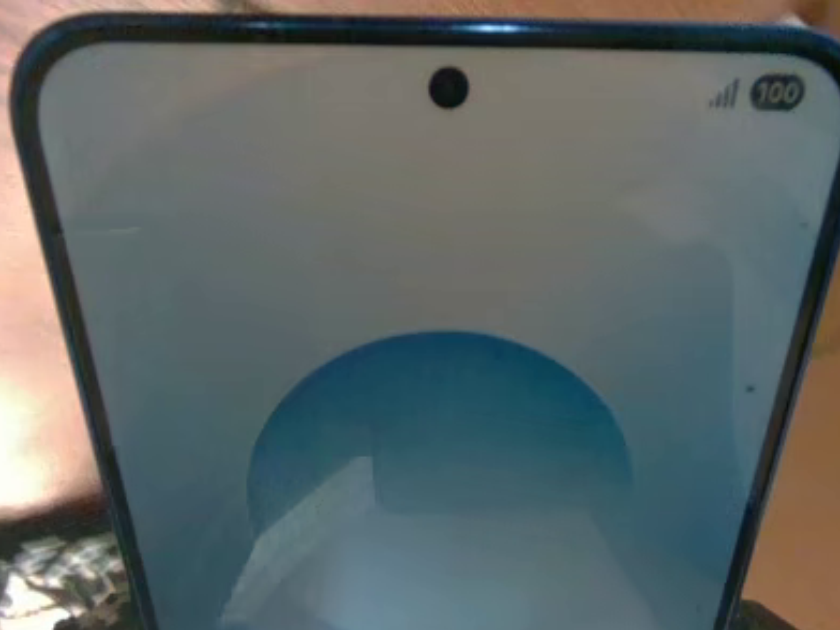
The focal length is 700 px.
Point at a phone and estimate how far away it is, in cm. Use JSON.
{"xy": [440, 245], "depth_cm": 6.9}
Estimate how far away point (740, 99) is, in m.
0.06
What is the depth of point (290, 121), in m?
0.06
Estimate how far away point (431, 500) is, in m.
0.08
